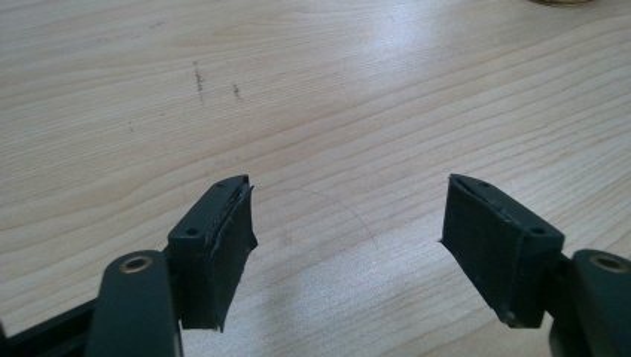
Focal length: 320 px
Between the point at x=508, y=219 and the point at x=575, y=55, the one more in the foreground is the point at x=508, y=219.
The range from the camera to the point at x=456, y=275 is 134 mm.
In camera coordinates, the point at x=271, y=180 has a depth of 163 mm.
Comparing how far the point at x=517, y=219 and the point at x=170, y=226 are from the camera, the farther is the point at x=170, y=226.
